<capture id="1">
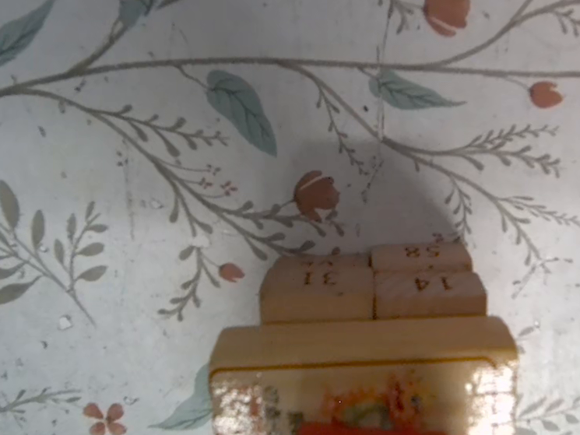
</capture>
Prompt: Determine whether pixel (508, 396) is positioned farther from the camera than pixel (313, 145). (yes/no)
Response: No

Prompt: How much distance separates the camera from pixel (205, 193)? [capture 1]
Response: Pixel (205, 193) has a depth from the camera of 14.1 centimeters.

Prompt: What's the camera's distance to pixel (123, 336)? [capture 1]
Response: The distance between the lens and pixel (123, 336) is 15.6 centimeters.

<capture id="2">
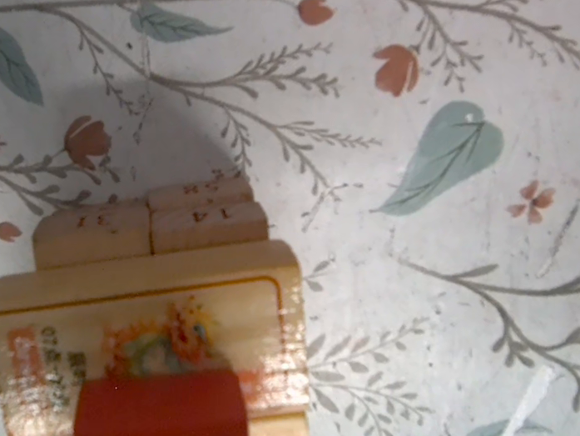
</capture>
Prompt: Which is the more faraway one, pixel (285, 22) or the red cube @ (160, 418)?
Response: Between pixel (285, 22) and the red cube @ (160, 418), the object deeper in the scene is pixel (285, 22).

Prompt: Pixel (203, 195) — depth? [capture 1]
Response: The distance from the camera to pixel (203, 195) is 14.1 centimeters.

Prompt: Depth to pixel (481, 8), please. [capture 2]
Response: Measured from the camera, pixel (481, 8) is 14.6 centimeters away.

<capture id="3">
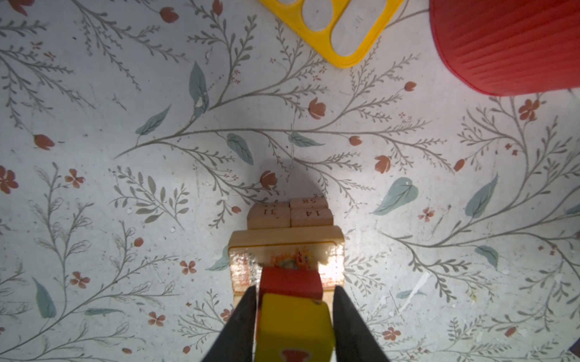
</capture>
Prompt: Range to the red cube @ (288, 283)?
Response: In this image, the depth of the red cube @ (288, 283) is roughly 10.0 centimeters.

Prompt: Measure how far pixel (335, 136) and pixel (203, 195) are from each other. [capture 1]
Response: The straight-line distance between pixel (335, 136) and pixel (203, 195) is 3.7 centimeters.

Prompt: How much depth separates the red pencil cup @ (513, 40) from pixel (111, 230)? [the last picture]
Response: Measured from the camera, pixel (111, 230) sits behind the red pencil cup @ (513, 40) by 6.6 centimeters.

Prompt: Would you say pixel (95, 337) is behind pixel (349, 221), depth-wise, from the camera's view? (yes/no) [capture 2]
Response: No

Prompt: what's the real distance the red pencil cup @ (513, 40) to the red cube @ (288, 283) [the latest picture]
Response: The distance of the red pencil cup @ (513, 40) from the red cube @ (288, 283) is about 14.0 centimeters.

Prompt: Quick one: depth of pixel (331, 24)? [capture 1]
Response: Pixel (331, 24) has a depth from the camera of 12.5 centimeters.

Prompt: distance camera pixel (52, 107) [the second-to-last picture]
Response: Seen from the camera, pixel (52, 107) lies at a depth of 12.7 centimeters.

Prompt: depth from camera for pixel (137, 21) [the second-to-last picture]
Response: The distance from the camera to pixel (137, 21) is 12.7 centimeters.

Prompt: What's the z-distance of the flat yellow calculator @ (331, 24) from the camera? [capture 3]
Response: The flat yellow calculator @ (331, 24) sits 11.2 centimeters from the camera.

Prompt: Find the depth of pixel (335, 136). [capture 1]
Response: From the lens, pixel (335, 136) is about 13.2 centimeters away.

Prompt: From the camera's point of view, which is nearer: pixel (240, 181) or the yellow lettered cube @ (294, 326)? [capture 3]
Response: When pixel (240, 181) and the yellow lettered cube @ (294, 326) are compared by distance to the camera, the closer is the yellow lettered cube @ (294, 326).

